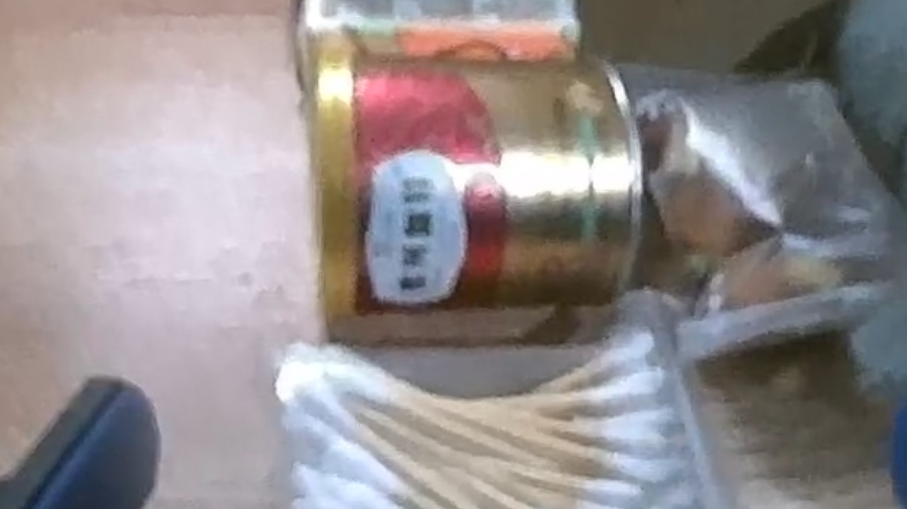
Query: How far is the gold-and-red can from me, looking through this camera (cm)?
Result: 16.2 cm
Query: open gripper how much for the gold-and-red can (cm)?
Result: 6.2 cm
